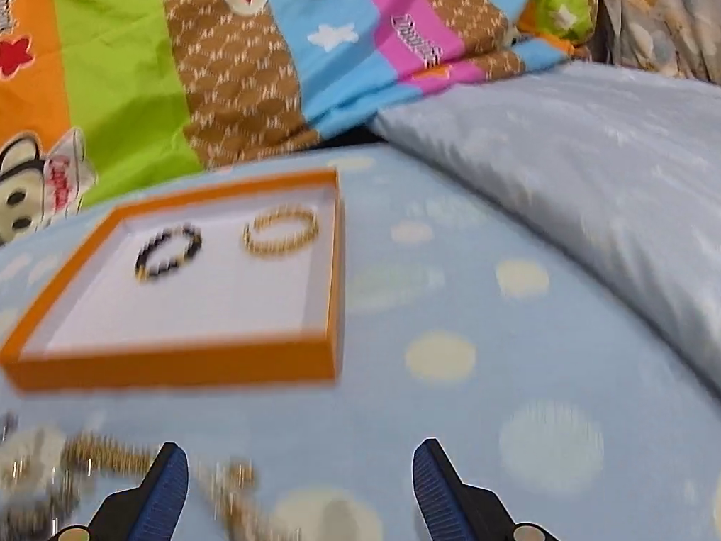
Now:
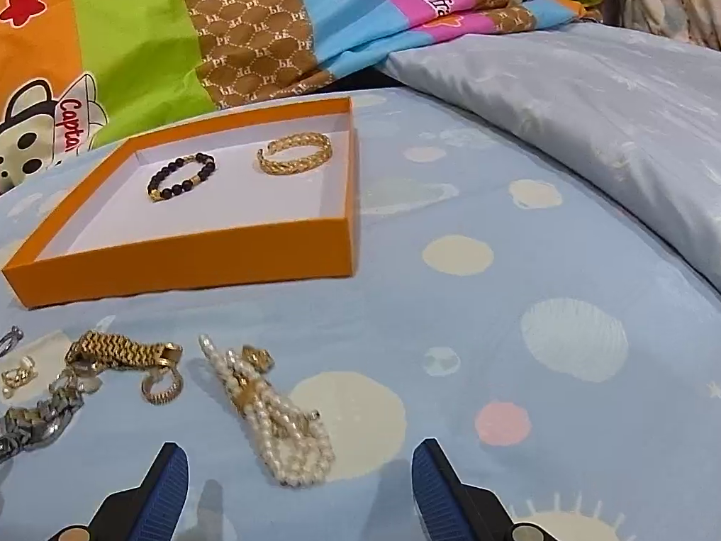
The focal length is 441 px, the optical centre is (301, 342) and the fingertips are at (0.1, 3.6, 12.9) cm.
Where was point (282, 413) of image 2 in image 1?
[266, 535]
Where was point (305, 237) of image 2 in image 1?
[288, 342]
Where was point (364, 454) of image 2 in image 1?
out of view
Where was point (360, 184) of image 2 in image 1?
[345, 271]
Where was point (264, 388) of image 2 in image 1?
[249, 506]
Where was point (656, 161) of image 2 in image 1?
[646, 240]
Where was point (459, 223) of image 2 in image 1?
[443, 317]
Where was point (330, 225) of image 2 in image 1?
[313, 337]
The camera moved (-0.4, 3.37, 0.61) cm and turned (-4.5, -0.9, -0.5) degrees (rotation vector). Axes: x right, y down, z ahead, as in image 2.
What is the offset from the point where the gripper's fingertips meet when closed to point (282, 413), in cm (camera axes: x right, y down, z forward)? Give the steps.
Match in image 1: (266, 535)
Lens distortion: too large to triangulate
Estimated depth ≈ 14.5 cm
Right of the camera = (x − centre x) × depth / focal length = (282 − 301) × 14.5 / 441 = -0.6 cm
Down from the camera = (y − centre y) × depth / focal length = (413 − 342) × 14.5 / 441 = 2.3 cm
From the fingertips = (right, down, depth) − fingertips = (-0.6, 2.3, 14.5) − (0.1, 3.6, 12.9) = (-0.7, -1.3, 1.6) cm
Would the fingertips close on that exact spot? no
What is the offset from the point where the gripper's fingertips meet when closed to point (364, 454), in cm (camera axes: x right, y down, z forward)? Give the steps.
Match in image 1: out of view, so can't triangulate
Estimated depth ≈ 13.8 cm
Right of the camera = (x − centre x) × depth / focal length = (364 − 301) × 13.8 / 441 = 2.0 cm
Down from the camera = (y − centre y) × depth / focal length = (454 − 342) × 13.8 / 441 = 3.5 cm
From the fingertips = (right, down, depth) − fingertips = (2.0, 3.5, 13.8) − (0.1, 3.6, 12.9) = (1.9, -0.1, 0.9) cm
Would the fingertips close on that exact spot? maybe
